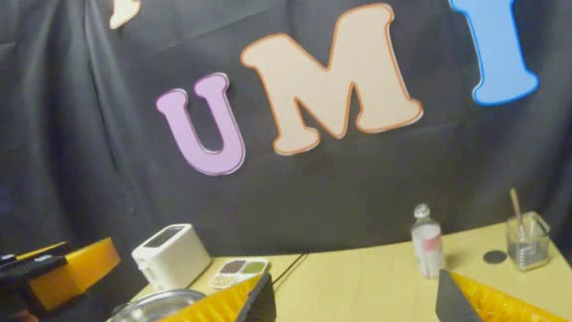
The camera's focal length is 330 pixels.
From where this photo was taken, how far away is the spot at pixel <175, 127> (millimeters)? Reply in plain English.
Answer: Measured from the camera, the spot at pixel <175, 127> is 960 mm away.
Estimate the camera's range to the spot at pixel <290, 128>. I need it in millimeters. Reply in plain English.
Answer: From the lens, the spot at pixel <290, 128> is about 810 mm away.
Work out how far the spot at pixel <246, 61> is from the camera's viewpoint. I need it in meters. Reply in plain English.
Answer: Along the camera's viewing axis, the spot at pixel <246, 61> is 0.790 m out.
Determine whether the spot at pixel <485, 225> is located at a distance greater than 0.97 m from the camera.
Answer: No
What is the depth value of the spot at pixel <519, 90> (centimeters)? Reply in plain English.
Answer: The z-distance from the camera to the spot at pixel <519, 90> is 60.1 cm.
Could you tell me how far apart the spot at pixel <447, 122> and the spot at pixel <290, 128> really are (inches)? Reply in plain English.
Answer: A straight line from the spot at pixel <447, 122> to the spot at pixel <290, 128> would be 15.5 in long.
